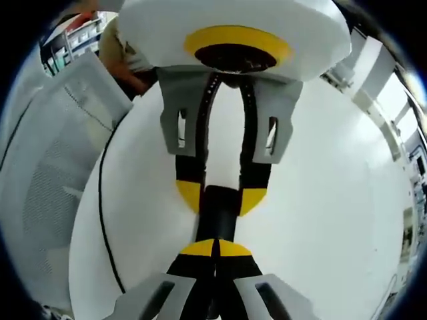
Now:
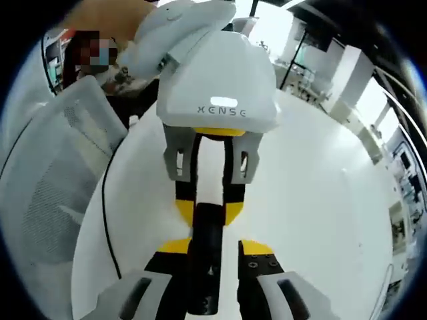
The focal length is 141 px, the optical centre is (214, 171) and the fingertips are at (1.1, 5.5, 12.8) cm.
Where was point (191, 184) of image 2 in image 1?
[198, 160]
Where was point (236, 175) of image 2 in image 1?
[260, 151]
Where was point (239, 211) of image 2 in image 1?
[260, 199]
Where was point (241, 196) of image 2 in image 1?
[264, 180]
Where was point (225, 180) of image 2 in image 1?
[245, 157]
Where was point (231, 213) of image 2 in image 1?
[249, 201]
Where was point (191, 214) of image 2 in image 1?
[197, 199]
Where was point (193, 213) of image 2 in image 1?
[200, 198]
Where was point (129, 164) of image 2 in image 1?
[131, 142]
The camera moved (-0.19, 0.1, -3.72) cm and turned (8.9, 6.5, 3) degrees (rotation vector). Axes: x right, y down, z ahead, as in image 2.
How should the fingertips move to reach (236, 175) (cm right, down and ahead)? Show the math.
Same point in image 1: (260, 151)
Lens distortion: small
Without the rotation = (260, 151) rotated by (-8.9, -6.5, -3) degrees = (242, 171)
Parallax in x = 242 - 236 = 6 px, too small to triangulate
Estimated depth ≈ 13.7 cm
Right of the camera = (x - centre x) × depth / focal length = (236 - 214) × 13.7 / 141 = 2.1 cm
Down from the camera = (y - centre y) × depth / focal length = (175 - 171) × 13.7 / 141 = 0.4 cm
Offset = (right, down, depth) - fingertips = (2.1, 0.4, 13.7) - (1.1, 5.5, 12.8) = (1.0, -5.1, 0.9) cm
Is that point where the fingertips would close? no
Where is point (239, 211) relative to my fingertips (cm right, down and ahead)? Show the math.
Same point in image 1: (260, 199)
Lens distortion: small
Without the rotation = (260, 199) rotated by (-8.9, -6.5, -3) degrees = (246, 219)
Parallax in y = 219 - 211 = 8 px, too small to triangulate
Estimated depth ≈ 15.6 cm
Right of the camera ≈ 2.8 cm
Down from the camera ≈ 4.6 cm
Offset = (right, down, depth) - fingertips = (2.8, 4.6, 15.6) - (1.1, 5.5, 12.8) = (1.7, -0.9, 2.8) cm
Is that point where the fingertips would close? no
